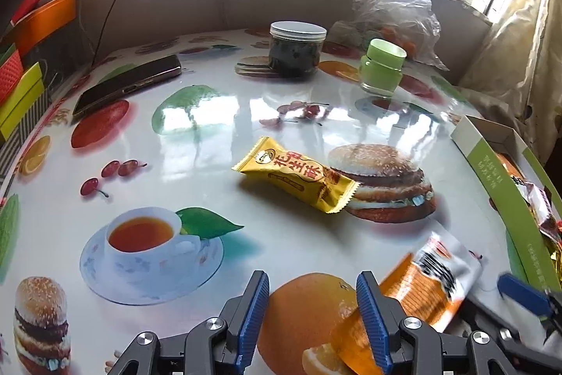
Suppose the image is rotated 180 degrees. Which of the dark jar @ (x=296, y=46) or the yellow candy wrapper @ (x=313, y=182) would end up nearer the top edge?
Answer:
the yellow candy wrapper
After a quarter turn clockwise of the image, which of the black phone @ (x=157, y=71) or the yellow candy wrapper @ (x=313, y=182) lies closer to the right edge?
Answer:
the black phone
If someone meant to list the dark jar @ (x=296, y=46) and the black phone @ (x=157, y=71) from right to left but mistakenly went left to right, which would they name first, the dark jar @ (x=296, y=46) or the black phone @ (x=157, y=71)?
Answer:
the black phone
To get the black phone @ (x=157, y=71) out of the picture by the longest sideways route, do I slide it right or left?
Answer:
right
In a depth map coloured red for near and blue for far, would the small green jar @ (x=380, y=66) be redder than the yellow candy wrapper @ (x=313, y=182)?
Answer:
no
